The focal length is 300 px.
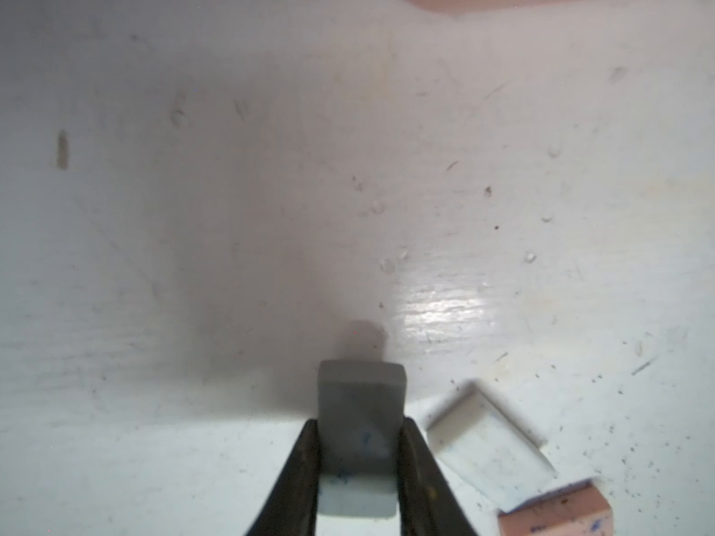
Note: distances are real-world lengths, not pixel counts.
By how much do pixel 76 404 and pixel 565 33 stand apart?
0.545 feet

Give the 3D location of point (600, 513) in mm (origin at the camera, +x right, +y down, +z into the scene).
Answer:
(98, 93, 123)

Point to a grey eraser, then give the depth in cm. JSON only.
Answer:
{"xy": [361, 408], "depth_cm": 8.4}

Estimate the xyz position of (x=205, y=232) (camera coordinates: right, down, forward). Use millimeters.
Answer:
(-40, -9, 80)

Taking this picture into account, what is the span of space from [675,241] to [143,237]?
0.510 ft

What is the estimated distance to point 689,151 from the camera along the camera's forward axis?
0.083m

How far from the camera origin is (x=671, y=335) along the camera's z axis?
0.106 metres

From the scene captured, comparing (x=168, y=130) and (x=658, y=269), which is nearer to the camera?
(x=168, y=130)

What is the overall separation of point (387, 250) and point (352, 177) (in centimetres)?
2.1

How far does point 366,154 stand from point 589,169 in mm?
62

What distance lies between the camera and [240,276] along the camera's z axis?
0.085 meters

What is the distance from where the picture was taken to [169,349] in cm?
9.1

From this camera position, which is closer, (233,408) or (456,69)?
(456,69)

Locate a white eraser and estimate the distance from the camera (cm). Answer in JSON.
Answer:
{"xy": [487, 445], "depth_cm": 10.4}

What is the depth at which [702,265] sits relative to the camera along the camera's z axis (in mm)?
97

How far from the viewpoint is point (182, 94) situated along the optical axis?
2.71 inches

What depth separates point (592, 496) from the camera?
0.127m

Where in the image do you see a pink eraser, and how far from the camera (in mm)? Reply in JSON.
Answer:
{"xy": [557, 512], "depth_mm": 127}

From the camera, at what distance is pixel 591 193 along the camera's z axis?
85 mm
